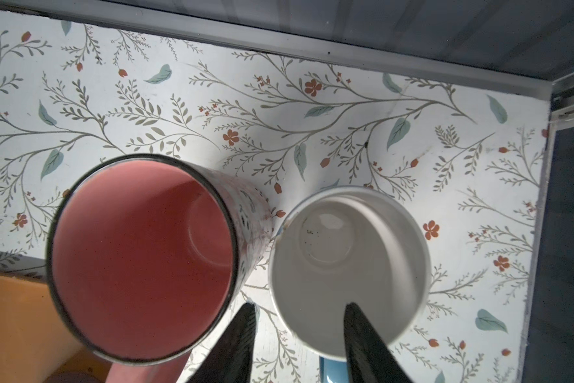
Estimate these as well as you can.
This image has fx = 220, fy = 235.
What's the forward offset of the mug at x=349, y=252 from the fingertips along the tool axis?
About 9.8 centimetres
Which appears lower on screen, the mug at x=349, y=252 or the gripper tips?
The gripper tips
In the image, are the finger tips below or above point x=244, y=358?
Above
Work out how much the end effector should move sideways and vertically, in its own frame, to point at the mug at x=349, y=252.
4.9 centimetres to the right, then 5.6 centimetres down
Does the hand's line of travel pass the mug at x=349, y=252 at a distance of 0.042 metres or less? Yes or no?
No
